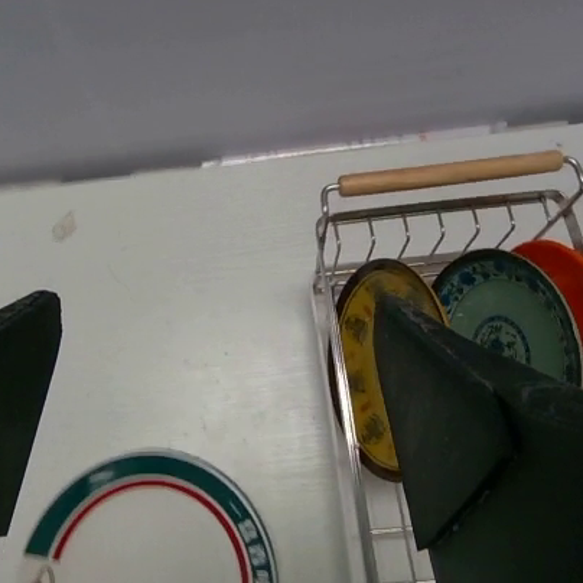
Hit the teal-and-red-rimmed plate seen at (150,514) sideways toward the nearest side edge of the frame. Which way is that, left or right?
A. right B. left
B. left

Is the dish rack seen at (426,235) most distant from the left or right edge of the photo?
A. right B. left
B. left

